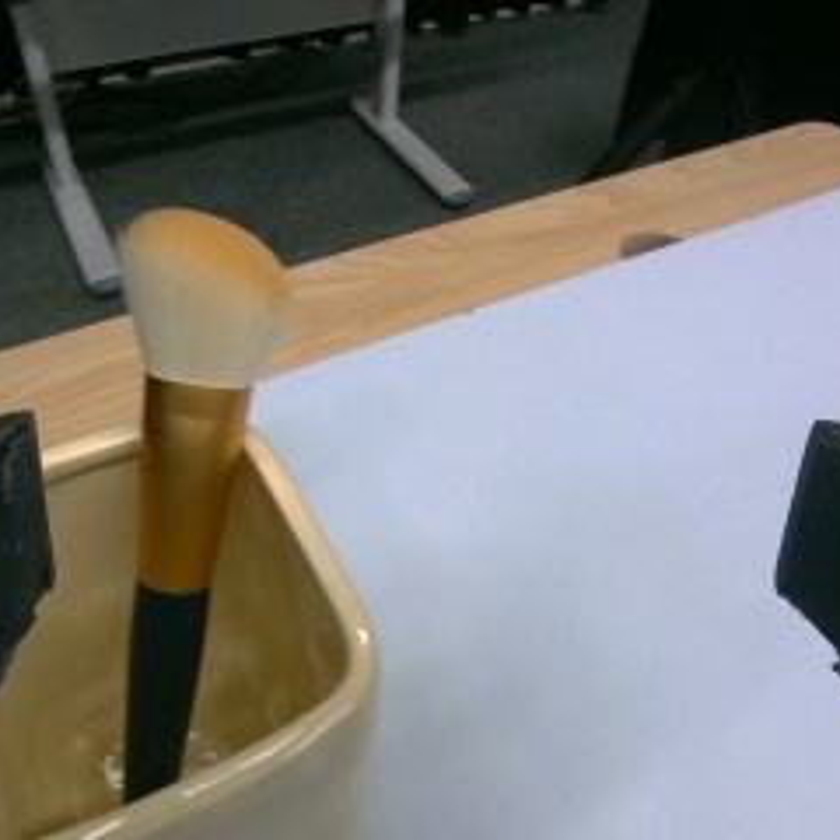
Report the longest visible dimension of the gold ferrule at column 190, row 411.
roughly 4.5 cm
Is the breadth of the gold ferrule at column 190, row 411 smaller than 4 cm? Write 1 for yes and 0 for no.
1
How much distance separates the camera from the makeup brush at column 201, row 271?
roughly 14.1 cm
